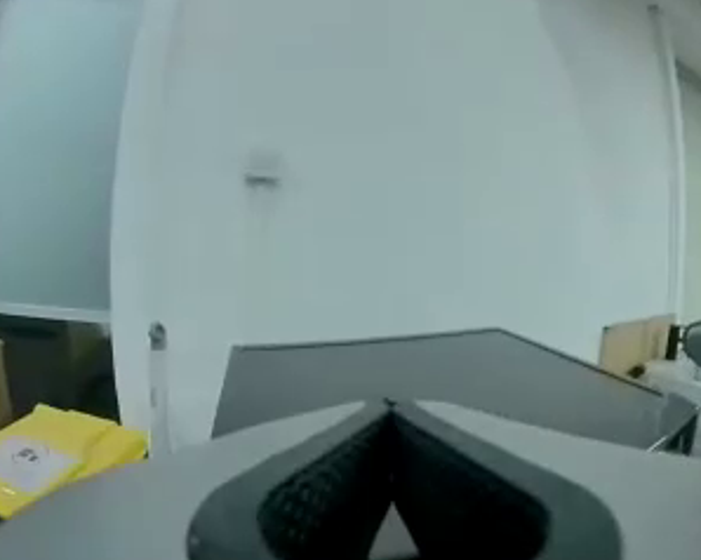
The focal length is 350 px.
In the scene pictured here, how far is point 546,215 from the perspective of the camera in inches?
43.61

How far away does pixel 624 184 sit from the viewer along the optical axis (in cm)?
121.0

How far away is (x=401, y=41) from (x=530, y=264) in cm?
84.4

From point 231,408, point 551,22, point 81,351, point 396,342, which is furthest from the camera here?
point 81,351

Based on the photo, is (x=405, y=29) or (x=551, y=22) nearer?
(x=405, y=29)

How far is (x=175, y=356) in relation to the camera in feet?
2.880

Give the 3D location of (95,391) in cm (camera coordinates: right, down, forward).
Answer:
(-103.4, 48.0, 129.7)

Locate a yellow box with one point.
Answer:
[48, 455]

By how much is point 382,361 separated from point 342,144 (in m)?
0.592

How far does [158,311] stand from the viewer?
85.3cm

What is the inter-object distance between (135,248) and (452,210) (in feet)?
2.852

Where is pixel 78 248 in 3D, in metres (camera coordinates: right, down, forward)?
(-0.934, -0.079, 1.074)

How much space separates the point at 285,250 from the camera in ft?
2.997

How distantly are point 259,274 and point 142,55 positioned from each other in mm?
652

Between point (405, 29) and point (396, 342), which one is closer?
point (396, 342)

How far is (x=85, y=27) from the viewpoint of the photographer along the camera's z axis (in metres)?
0.942

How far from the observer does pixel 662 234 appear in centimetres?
132.7

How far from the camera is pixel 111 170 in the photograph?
1.056 meters
